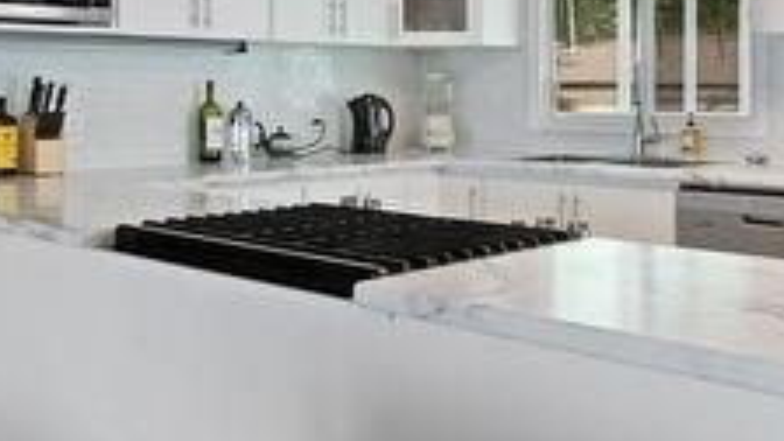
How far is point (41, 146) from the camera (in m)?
3.348
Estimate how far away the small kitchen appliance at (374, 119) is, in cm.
459.8
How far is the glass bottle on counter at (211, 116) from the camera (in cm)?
405.9
